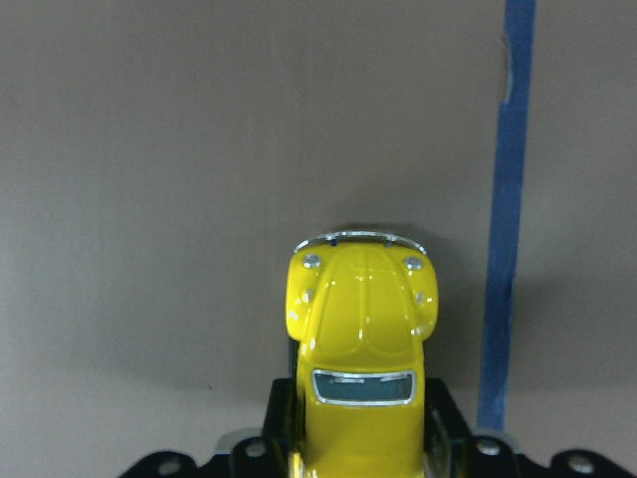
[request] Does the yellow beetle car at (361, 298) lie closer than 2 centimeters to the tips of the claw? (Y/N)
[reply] N.
